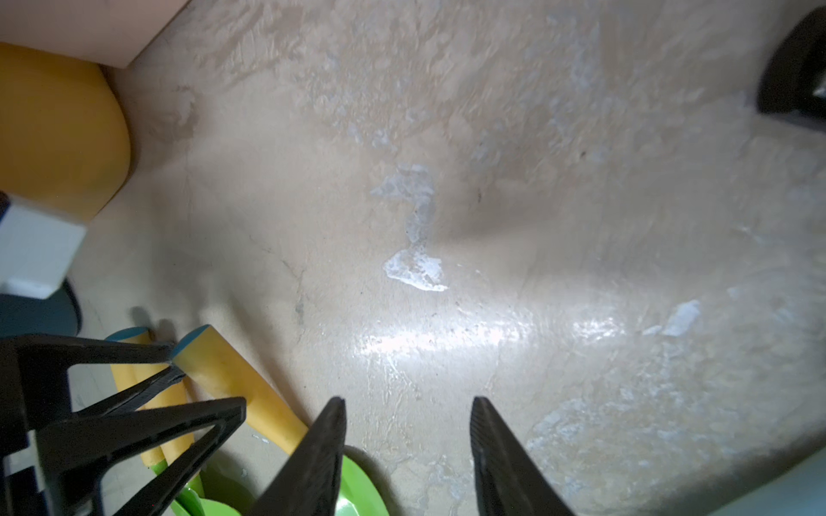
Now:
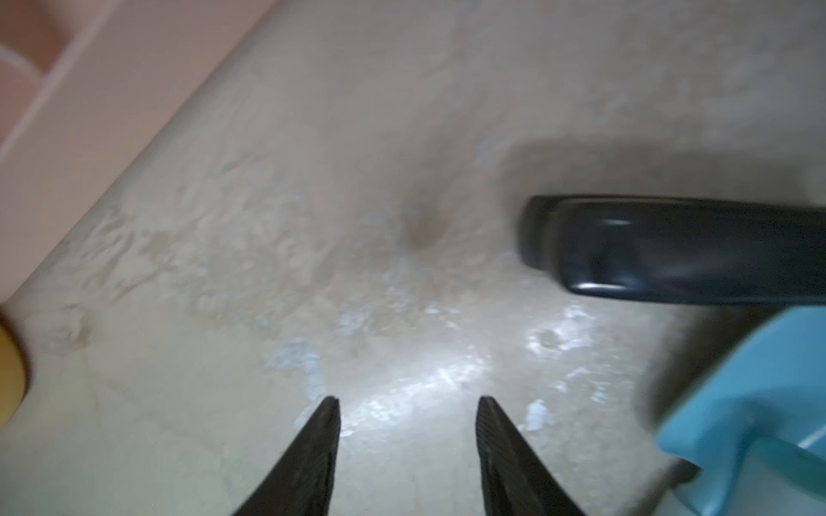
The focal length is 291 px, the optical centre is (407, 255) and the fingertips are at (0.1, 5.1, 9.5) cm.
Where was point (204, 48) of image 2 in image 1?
out of view
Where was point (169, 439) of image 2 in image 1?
[252, 252]
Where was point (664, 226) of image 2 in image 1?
out of view
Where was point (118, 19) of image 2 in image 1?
out of view
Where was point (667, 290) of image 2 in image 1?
out of view
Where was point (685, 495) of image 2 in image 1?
out of view
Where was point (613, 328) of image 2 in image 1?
out of view
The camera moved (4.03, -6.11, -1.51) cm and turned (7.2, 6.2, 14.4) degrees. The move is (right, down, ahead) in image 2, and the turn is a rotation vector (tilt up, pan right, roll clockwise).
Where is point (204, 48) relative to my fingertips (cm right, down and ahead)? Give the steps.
Same point in image 1: out of view, so can't triangulate
Depth ≈ 11.6 cm
Right of the camera ≈ -8.1 cm
Down from the camera ≈ -7.7 cm
Offset = (right, down, depth) − fingertips = (-8.1, -7.7, 11.6) − (0.1, 5.1, 9.5) = (-8.2, -12.8, 2.1) cm
Between the fingers? no
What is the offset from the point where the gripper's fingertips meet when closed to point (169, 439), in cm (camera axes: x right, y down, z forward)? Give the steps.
Same point in image 1: (252, 252)
Lens distortion: small, but non-square pixels can throw off triangulation
Depth ≈ 18.3 cm
Right of the camera ≈ -15.1 cm
Down from the camera ≈ 10.8 cm
Offset = (right, down, depth) − fingertips = (-15.1, 10.8, 18.3) − (0.1, 5.1, 9.5) = (-15.2, 5.7, 8.8) cm
Between the fingers? no
